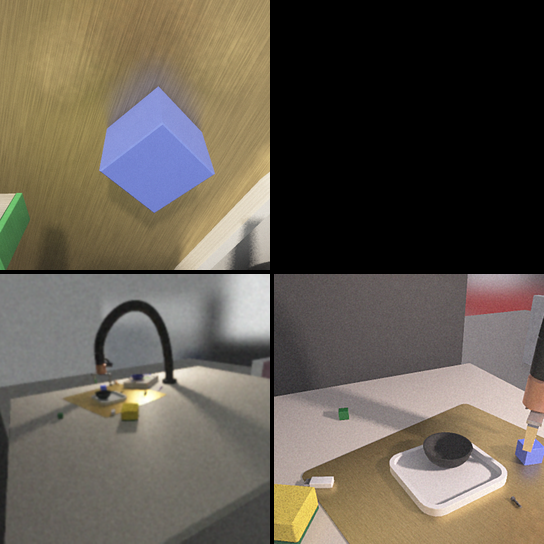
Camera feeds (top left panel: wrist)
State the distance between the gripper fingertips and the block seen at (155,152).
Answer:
approximately 0.019 m
